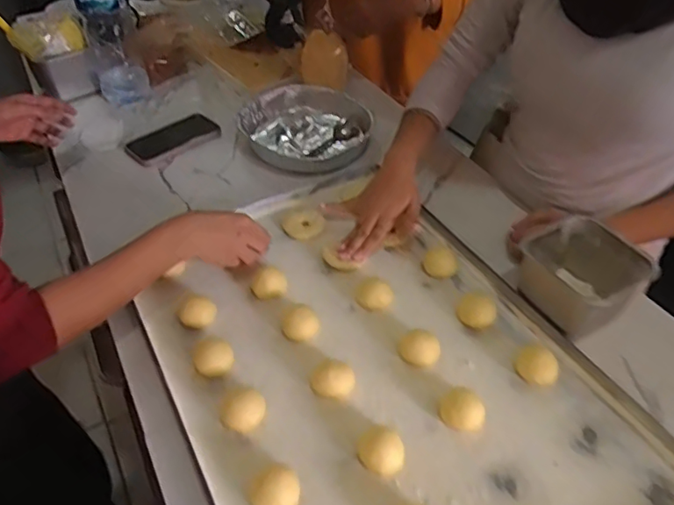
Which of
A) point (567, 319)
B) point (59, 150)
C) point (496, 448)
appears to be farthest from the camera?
point (59, 150)

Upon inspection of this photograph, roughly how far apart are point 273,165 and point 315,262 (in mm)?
212

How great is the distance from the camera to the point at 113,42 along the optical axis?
0.936 m

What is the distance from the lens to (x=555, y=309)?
24.36 inches

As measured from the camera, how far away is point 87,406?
4.513 feet

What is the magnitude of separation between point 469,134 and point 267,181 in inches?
46.63

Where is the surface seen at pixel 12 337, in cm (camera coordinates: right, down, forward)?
(-29.2, 7.6, 49.2)

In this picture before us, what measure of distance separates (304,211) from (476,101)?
118.0 centimetres

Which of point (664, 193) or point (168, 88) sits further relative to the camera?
point (168, 88)

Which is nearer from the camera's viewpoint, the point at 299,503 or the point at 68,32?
the point at 299,503

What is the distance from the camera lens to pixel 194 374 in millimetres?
583

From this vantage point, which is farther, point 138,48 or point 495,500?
point 138,48

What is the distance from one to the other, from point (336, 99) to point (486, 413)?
59.2cm

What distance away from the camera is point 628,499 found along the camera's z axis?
50.2 centimetres

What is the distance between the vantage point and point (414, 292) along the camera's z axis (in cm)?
67.5

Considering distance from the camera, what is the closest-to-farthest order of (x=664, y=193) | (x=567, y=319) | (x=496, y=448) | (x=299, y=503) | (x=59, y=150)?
(x=299, y=503), (x=496, y=448), (x=567, y=319), (x=664, y=193), (x=59, y=150)

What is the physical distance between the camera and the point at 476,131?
71.61 inches

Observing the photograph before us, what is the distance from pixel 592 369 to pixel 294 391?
32.3 centimetres

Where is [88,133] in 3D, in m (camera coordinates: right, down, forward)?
(-0.429, -0.205, 0.942)

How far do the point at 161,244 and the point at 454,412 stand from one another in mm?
345

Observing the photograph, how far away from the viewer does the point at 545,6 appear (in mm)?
662

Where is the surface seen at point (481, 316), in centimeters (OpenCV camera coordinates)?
(16.8, 7.5, 63.6)

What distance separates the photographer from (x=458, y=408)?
1.808ft
